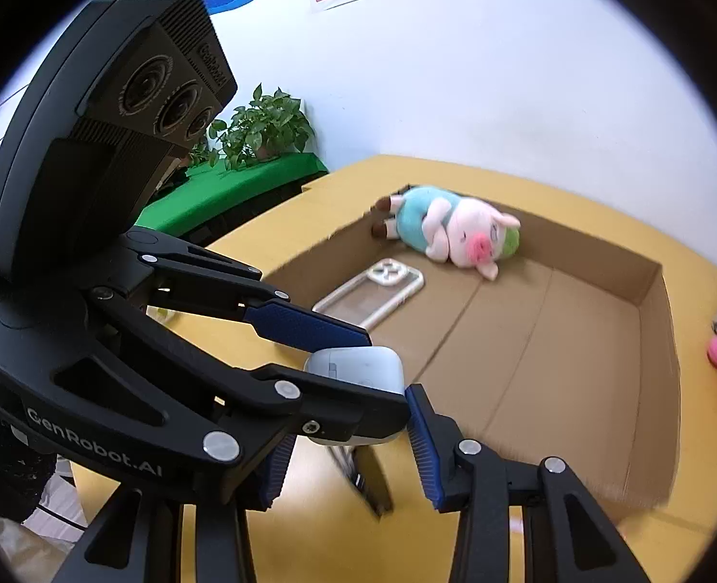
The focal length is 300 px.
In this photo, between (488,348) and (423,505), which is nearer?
(423,505)

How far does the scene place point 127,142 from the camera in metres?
0.057

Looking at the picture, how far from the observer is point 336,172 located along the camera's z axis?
0.908m

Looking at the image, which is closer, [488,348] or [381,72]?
[488,348]

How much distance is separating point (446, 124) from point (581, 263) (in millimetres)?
687

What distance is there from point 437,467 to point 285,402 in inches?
1.72

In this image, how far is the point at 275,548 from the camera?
16.8 centimetres

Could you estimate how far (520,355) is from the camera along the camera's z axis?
28.9 centimetres

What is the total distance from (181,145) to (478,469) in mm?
152

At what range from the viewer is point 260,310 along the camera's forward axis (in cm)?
11.9

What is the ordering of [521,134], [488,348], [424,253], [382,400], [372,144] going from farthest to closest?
[372,144], [521,134], [424,253], [488,348], [382,400]

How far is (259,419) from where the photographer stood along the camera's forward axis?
0.197ft

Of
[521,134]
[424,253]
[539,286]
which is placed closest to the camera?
[539,286]

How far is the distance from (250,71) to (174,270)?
1.608 metres

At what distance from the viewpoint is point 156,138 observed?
72 mm

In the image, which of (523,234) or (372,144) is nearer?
(523,234)

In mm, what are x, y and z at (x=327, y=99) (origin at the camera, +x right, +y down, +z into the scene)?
(-121, -791, 1031)

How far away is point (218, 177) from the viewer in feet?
3.930

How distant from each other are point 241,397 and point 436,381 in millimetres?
256

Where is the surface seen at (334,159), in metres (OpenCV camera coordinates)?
(-0.101, -0.583, 1.214)

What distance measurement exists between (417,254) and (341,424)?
401 millimetres

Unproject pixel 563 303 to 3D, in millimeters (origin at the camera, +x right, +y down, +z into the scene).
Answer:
(283, 12, 338)

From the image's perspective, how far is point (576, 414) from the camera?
220 mm
